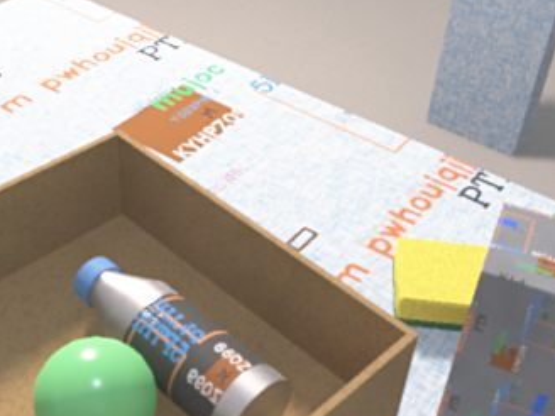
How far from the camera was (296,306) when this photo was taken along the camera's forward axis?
0.542 meters

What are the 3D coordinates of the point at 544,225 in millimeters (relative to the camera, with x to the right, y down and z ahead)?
(145, 10, 478)

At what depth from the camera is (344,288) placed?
0.503 meters

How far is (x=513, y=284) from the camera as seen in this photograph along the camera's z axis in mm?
444

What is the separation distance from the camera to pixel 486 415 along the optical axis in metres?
0.506

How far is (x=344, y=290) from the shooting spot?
0.502 m

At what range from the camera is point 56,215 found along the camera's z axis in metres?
0.598

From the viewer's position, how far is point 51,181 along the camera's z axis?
0.579 m

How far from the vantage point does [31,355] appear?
1.771 ft

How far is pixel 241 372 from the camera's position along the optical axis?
1.563ft
